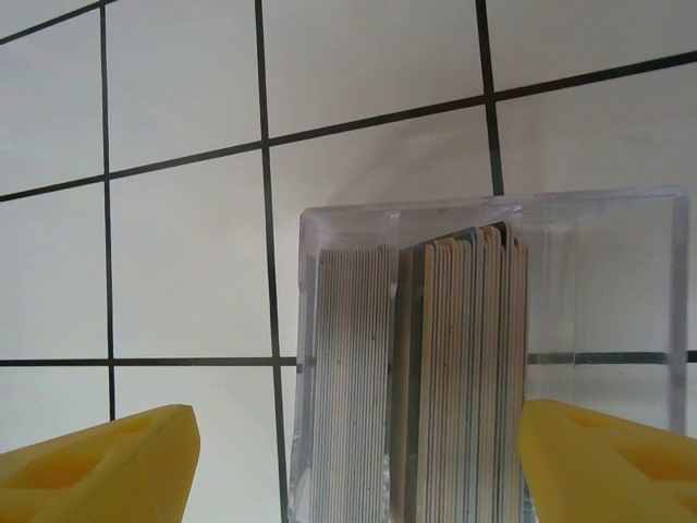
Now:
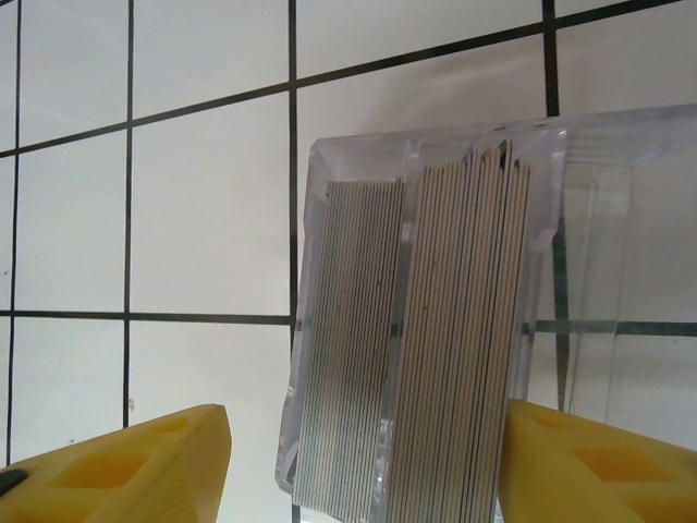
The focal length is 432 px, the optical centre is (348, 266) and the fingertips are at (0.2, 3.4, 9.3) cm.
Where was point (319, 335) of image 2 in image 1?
[323, 387]
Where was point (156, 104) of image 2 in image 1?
[133, 157]
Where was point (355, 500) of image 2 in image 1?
out of view
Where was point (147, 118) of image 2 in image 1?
[124, 171]
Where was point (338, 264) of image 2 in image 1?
[335, 323]
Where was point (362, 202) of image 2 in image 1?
[353, 267]
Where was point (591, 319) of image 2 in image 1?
[553, 352]
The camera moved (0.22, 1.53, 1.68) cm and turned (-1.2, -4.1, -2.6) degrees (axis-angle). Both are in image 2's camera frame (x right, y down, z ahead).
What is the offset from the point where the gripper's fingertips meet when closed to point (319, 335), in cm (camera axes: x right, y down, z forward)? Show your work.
Match in image 1: (323, 387)
Lens distortion: small
Without the rotation = (323, 387) rotated by (1.2, 4.1, 2.6) degrees = (349, 377)
Shift in y = 377 − 335 = 42 px
Pixels from centre = 377 − 266 = 111 px
Depth = (focal length × move down − pixels from centre × move ahead) / shift = (432 × 1.53 − 111 × 1.68) / 42 = (660.96 − 186.48) / 42 = 474.48 / 42 = 11.3 cm
Right of the camera = (x − centre x) × depth / focal length = (319 − 348) × 11.3 / 432 = -0.8 cm
Down from the camera = (y − centre y) × depth / focal length = (335 − 266) × 11.3 / 432 = 1.8 cm
From the fingertips = (right, down, depth) − fingertips = (-0.8, 1.8, 11.3) − (0.2, 3.4, 9.3) = (-1.0, -1.6, 2.0) cm
Between the fingers? no
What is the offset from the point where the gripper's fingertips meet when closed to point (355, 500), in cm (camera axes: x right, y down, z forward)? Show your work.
Match in image 1: out of view, so can't triangulate
Depth ≈ 9.8 cm
Right of the camera = (x − centre x) × depth / focal length = (355 − 348) × 9.8 / 432 = 0.2 cm
Down from the camera = (y − centre y) × depth / focal length = (500 − 266) × 9.8 / 432 = 5.3 cm
From the fingertips = (right, down, depth) − fingertips = (0.2, 5.3, 9.8) − (0.2, 3.4, 9.3) = (0.0, 1.9, 0.5) cm
Between the fingers? no
